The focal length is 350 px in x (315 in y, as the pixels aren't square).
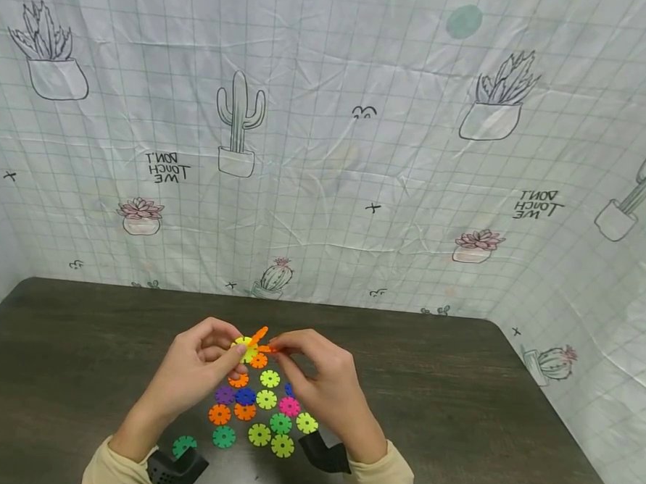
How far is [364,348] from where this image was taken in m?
0.679

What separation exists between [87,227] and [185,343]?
384 mm

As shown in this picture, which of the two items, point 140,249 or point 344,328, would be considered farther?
point 344,328

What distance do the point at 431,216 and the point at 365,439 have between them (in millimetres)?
411

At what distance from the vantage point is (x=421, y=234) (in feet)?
2.168

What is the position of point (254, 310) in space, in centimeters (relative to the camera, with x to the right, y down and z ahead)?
(-13.9, 15.5, 69.7)

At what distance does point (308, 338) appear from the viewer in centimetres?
38.0

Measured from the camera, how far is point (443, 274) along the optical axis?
0.732 m

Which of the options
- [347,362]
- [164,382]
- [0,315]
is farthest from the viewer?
[0,315]

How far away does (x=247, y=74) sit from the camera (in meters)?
0.455

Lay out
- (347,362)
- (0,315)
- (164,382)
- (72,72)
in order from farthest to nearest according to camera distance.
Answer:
(0,315) > (72,72) > (347,362) > (164,382)

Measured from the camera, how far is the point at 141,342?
1.865 ft

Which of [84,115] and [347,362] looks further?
[84,115]

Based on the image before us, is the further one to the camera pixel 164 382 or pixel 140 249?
pixel 140 249

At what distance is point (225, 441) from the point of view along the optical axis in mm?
474

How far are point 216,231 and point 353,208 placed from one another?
0.248 metres

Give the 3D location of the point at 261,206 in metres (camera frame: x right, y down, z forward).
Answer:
(-0.105, -0.067, 0.591)

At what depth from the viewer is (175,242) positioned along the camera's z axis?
0.624 metres

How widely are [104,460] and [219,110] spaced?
48.2 cm

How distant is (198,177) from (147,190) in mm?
93

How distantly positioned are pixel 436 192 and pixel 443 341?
0.333 meters

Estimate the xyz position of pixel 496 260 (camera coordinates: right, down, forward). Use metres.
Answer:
(0.313, 0.039, 0.723)

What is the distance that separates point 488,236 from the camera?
68.4 cm
